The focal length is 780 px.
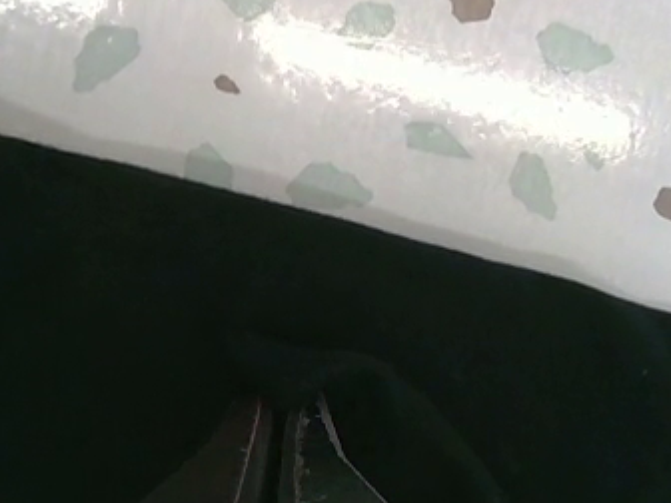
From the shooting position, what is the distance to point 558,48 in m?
0.164

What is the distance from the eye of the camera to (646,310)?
17.6cm

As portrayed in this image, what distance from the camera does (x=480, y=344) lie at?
0.167 m

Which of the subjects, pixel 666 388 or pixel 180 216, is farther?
pixel 666 388

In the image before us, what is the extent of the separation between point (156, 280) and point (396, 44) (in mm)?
67

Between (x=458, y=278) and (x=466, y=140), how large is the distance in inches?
1.14

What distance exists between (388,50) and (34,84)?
0.226 ft

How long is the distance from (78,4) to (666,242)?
0.440ft

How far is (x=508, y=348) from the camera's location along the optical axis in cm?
16.9

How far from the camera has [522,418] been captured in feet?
0.560

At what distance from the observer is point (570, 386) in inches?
6.75

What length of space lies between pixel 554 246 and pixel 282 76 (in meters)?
0.069

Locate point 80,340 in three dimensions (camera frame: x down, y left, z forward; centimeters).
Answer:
(1.7, 4.9, 15.0)

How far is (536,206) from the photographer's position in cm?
16.9

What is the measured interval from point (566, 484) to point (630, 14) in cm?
10.3

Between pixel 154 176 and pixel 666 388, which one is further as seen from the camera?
pixel 666 388

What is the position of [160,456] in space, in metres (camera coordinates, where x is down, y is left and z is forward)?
(0.041, 0.035, 0.156)

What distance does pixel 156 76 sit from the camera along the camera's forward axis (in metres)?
0.151

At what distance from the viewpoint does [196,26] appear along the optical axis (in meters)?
0.151

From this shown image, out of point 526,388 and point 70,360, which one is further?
point 526,388

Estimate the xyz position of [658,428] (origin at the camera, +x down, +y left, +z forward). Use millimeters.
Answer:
(40, -73, 175)
